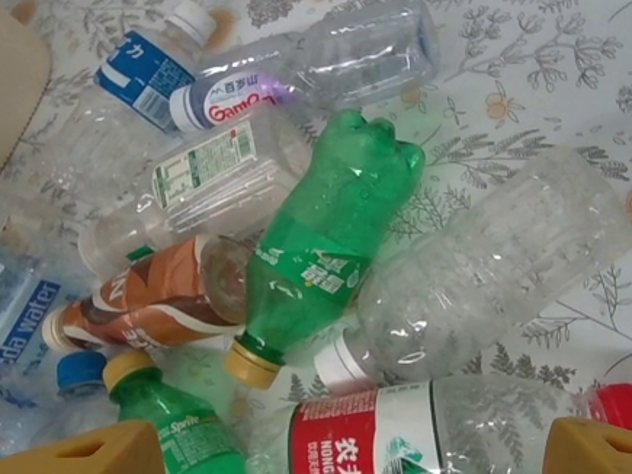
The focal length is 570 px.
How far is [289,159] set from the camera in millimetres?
344

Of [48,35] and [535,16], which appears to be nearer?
[535,16]

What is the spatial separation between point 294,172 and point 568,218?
6.40 inches

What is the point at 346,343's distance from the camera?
274 millimetres

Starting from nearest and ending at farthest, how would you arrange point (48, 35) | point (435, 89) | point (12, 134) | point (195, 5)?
point (435, 89), point (195, 5), point (12, 134), point (48, 35)

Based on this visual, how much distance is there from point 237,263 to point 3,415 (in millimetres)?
175

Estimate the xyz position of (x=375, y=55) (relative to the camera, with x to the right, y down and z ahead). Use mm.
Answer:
(35, -106, 333)

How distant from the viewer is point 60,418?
36.8cm

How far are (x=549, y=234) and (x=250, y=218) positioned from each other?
176mm

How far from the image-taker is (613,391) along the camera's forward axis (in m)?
0.237

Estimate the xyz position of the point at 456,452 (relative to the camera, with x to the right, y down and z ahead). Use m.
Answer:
(0.059, 0.090, 0.233)

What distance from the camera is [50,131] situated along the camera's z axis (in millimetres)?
520

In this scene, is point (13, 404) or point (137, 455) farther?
point (13, 404)

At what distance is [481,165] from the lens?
1.079 ft

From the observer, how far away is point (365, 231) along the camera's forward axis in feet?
0.966

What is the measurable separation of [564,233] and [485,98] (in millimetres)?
129

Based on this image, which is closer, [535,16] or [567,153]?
[567,153]

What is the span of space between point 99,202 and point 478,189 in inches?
11.68

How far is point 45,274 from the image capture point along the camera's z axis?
15.53 inches

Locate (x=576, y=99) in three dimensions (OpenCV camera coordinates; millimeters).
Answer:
(148, -78, 316)

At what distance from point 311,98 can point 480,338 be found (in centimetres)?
18.3

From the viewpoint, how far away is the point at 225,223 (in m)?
0.347

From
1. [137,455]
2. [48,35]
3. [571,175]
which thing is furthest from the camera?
[48,35]
